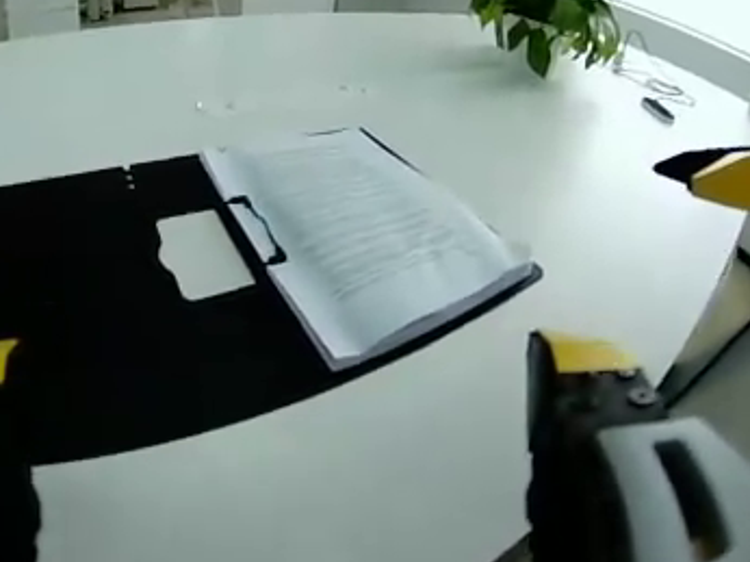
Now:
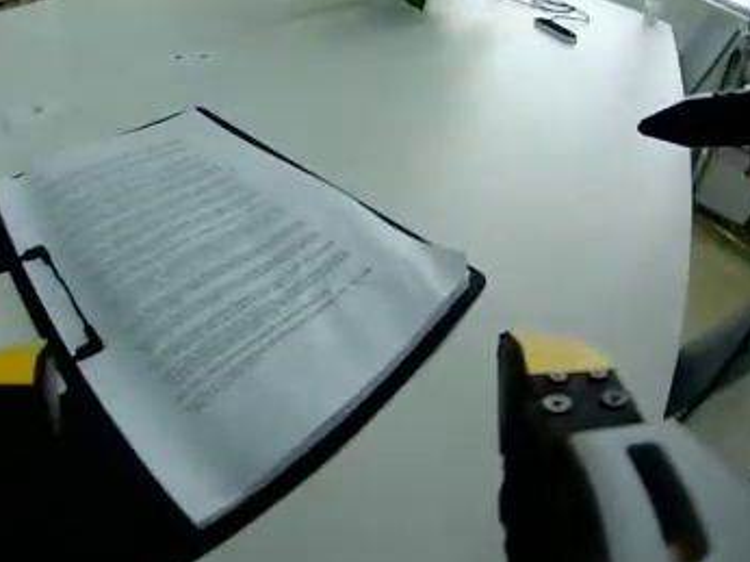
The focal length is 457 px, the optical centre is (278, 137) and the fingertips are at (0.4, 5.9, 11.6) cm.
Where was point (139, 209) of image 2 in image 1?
[318, 183]
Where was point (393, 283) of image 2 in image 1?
[480, 253]
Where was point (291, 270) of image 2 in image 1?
[417, 234]
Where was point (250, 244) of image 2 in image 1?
[391, 215]
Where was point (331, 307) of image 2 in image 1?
[439, 259]
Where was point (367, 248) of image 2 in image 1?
[466, 232]
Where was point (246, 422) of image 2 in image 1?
[376, 310]
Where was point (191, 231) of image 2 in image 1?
[353, 202]
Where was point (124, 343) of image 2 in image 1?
[303, 257]
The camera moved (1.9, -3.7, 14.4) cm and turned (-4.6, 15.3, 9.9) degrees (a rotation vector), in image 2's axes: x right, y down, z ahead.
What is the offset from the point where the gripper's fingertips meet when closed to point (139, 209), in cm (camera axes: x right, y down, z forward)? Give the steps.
In image 1: (318, 183)
Lens distortion: too large to triangulate
Depth ≈ 30.7 cm
Right of the camera ≈ -9.7 cm
Down from the camera ≈ 5.0 cm
Offset = (right, down, depth) - fingertips = (-9.7, 5.0, 30.7) - (0.4, 5.9, 11.6) = (-10.1, -0.9, 19.1) cm
Between the fingers? no
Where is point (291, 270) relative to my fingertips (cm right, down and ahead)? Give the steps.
In image 1: (417, 234)
Lens distortion: small
Without the rotation = (417, 234) rotated by (4.6, -15.3, -9.9) degrees = (301, 179)
Disparity in y = 179 - 270 = -91 px
Pixels from centre = 179 - 137 = 42 px
Depth = (focal length * move down - pixels from centre * move ahead) / disparity = (457 * (-3.7) - 42 * 14.4) / (-91) = (-1690.9 - 604.8) / (-91) = -2295.7 / (-91) = 25.2 cm
Right of the camera ≈ 0.8 cm
Down from the camera ≈ 7.6 cm
Offset = (right, down, depth) - fingertips = (0.8, 7.6, 25.2) - (0.4, 5.9, 11.6) = (0.4, 1.7, 13.6) cm
Between the fingers? no
